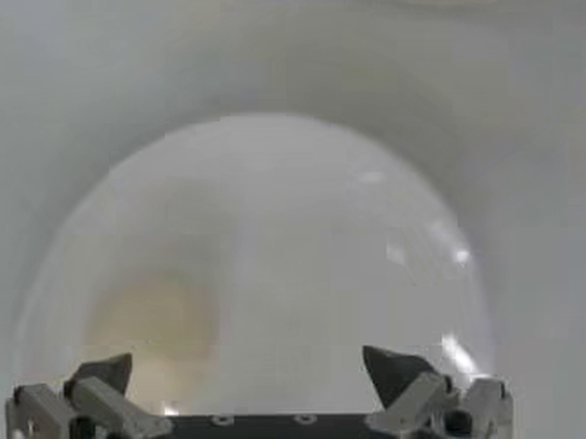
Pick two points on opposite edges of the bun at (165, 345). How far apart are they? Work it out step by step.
Actual span ~ 8.0 cm
Edges: (109, 297), (202, 377)
Span in the image = sqrt((202 - 109)**2 + (377 - 297)**2) = 123 px
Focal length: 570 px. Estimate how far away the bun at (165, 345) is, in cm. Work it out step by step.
Distance = focal length * actual span / span in the image = 570 * 8.0 / 123 = 37.1 cm
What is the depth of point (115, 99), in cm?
36.1
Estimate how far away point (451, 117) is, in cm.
41.1
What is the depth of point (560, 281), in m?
0.433
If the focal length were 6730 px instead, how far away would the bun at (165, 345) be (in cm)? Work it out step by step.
Distance = focal length * actual span / span in the image = 6730 * 8.0 / 123 = 437.7 cm
